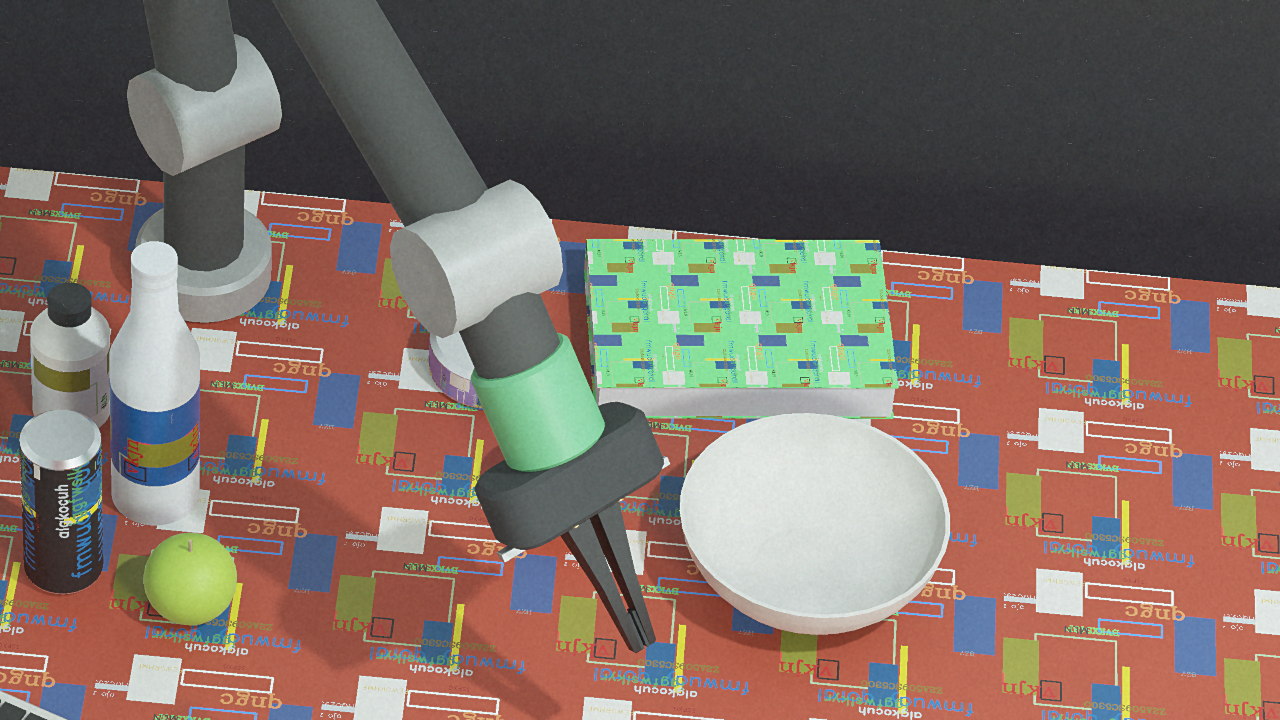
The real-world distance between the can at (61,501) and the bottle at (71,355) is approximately 0.15 meters.
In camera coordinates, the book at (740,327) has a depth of 3.47 meters.
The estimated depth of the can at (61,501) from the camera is 3.23 meters.
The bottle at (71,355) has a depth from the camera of 3.35 meters.
